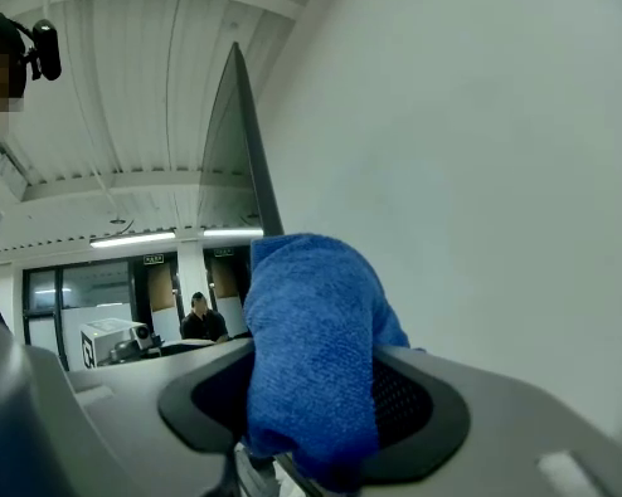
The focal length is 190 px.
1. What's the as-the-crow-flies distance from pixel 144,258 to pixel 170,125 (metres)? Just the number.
2.60
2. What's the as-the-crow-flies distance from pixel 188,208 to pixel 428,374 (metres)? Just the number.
3.24
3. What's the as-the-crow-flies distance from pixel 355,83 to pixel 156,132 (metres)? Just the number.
1.77
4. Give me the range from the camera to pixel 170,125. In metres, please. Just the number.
1.28
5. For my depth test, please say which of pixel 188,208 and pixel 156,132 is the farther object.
pixel 188,208
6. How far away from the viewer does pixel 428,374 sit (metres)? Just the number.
0.06
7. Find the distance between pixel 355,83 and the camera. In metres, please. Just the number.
0.54
